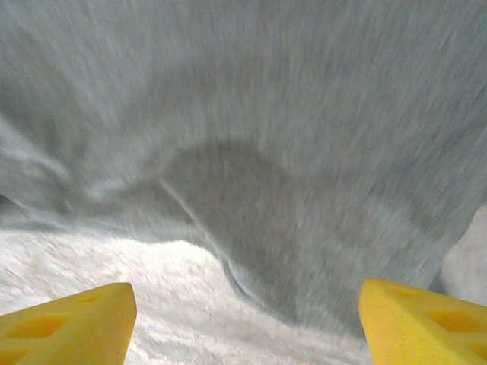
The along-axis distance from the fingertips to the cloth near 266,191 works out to 6.9 cm.
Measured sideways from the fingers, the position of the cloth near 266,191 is 1.1 cm to the right.
